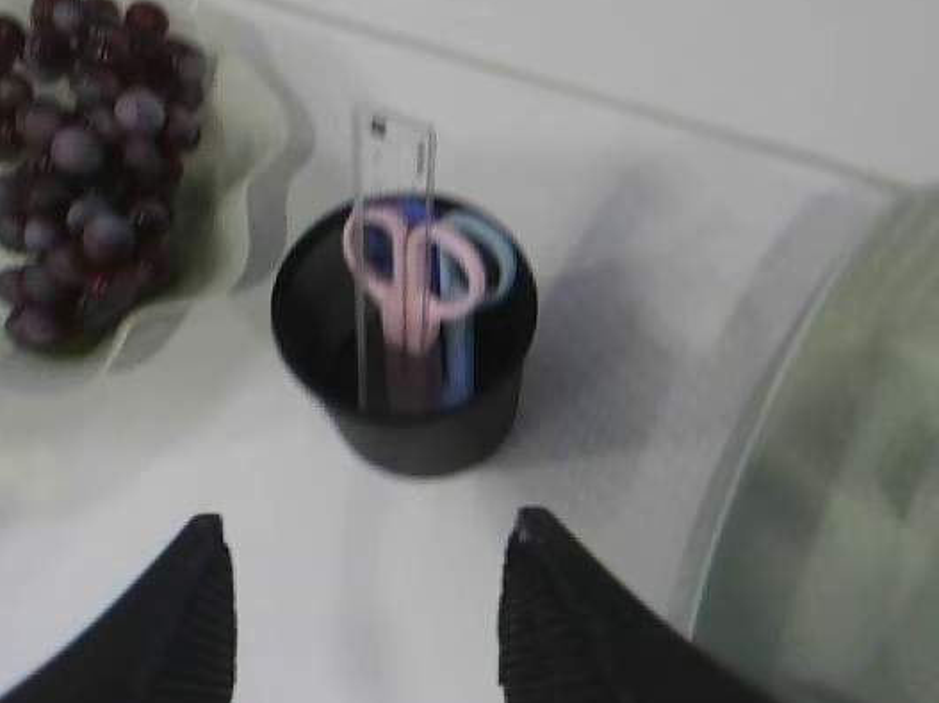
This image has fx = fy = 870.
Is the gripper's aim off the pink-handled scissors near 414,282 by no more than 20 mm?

Nope.

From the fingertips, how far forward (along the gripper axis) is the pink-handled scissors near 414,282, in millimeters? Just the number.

169

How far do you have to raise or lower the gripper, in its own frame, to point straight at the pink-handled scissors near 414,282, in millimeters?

down 23

